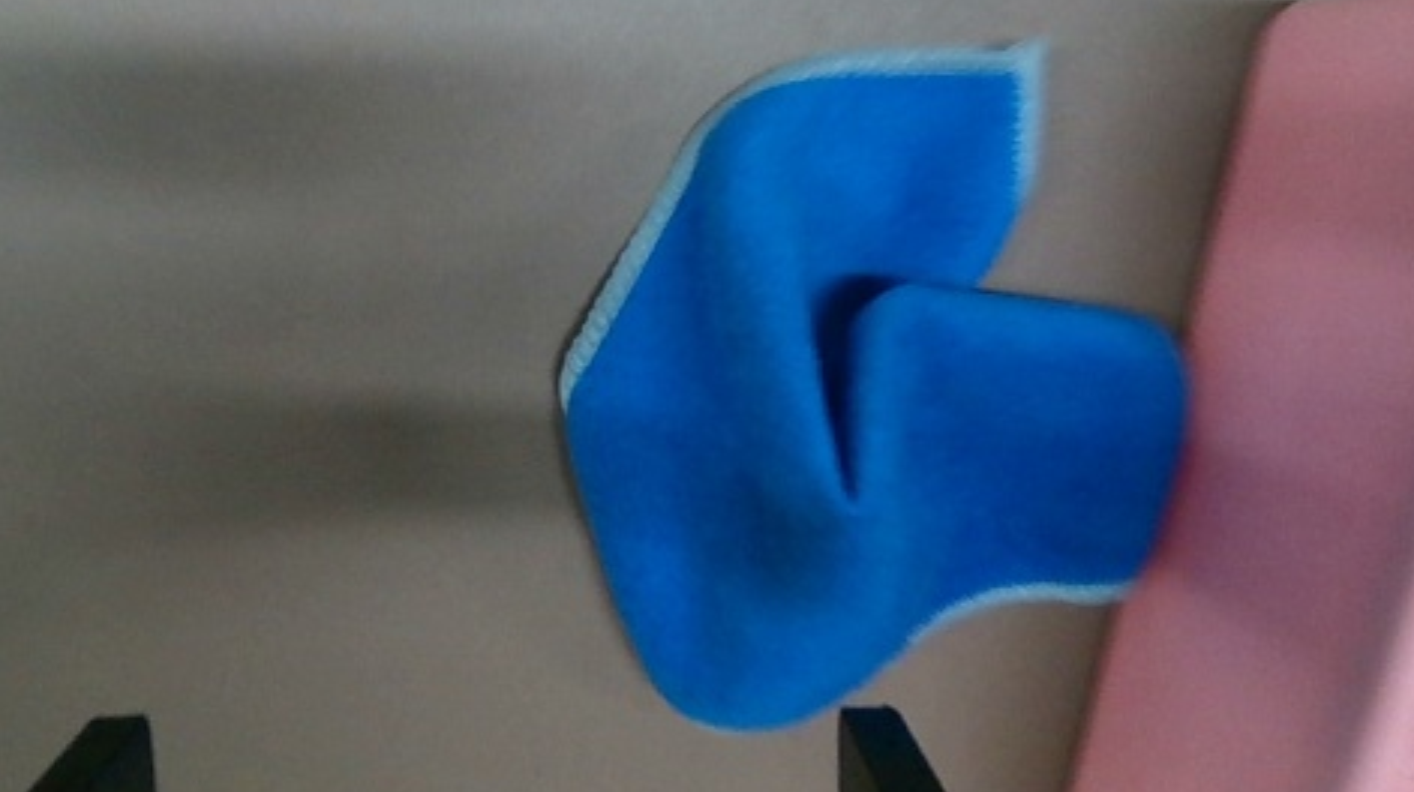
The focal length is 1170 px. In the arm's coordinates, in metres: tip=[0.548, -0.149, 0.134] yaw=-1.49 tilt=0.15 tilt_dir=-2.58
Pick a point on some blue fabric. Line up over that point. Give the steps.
Blue fabric: pixel (842, 448)
Going straight down, the gripper lands at: (490, 405)
Offset right in the picture ≈ 0.087 m
Offset up in the picture ≈ -0.009 m
Picture right, in the arm's axes = (cos(yaw), sin(yaw)) = (cos(-1.49), sin(-1.49)) = (0.081, -0.997)
Picture up, in the arm's axes = (-sin(yaw), cos(yaw)) = (0.997, 0.081)
Move = offset right × picture right + offset up × picture up = 0.087 × (0.081, -0.997) + (-0.009) × (0.997, 0.081) = (-0.002, -0.087) m
New position = tip + move = (0.548, -0.149) + (-0.002, -0.087) = (0.546, -0.236) m
Distance to move = √((-0.002)² + (-0.087)²) = 0.087 m
Lined up already (within 0.02 m)? 0.087 ≥ 0.02, so no
